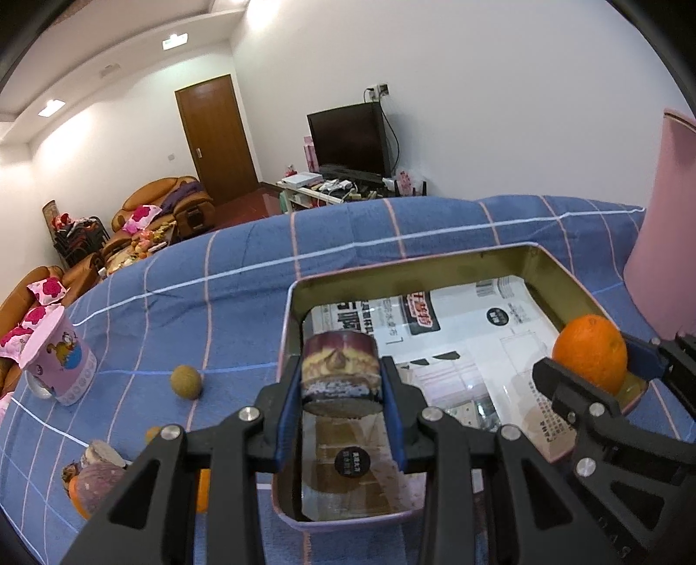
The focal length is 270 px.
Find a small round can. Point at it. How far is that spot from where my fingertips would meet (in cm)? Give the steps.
Where the fingertips would meet: pixel (340, 366), depth ≈ 13.1 cm
Small round can: pixel (342, 381), depth ≈ 9.3 cm
Forward = object depth - fingertip depth = 9.3 - 13.1 = -3.8 cm
Right of the fingertips ≈ 0.1 cm
Down from the fingertips ≈ -0.4 cm
Total distance = sqrt(forward^2 + right^2 + down^2) = sqrt((-3.8)^2 + 0.1^2 + (-0.4)^2) = 3.8 cm
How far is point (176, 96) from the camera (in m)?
2.467
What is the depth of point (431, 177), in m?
1.257
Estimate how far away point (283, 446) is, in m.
0.070
